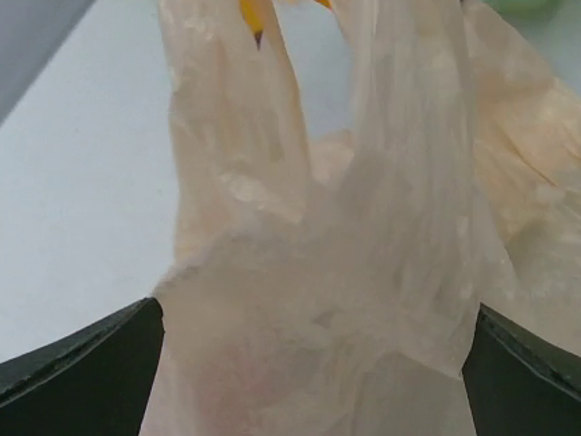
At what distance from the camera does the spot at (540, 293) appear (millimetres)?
It's about 317 mm away.
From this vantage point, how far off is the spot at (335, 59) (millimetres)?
Roughly 525 mm.
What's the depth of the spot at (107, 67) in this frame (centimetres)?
Estimated at 59.4 cm.
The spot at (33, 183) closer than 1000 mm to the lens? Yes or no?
Yes
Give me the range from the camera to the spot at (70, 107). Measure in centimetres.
Maybe 57.6 cm.
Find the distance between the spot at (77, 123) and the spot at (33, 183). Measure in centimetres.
~7.5 cm
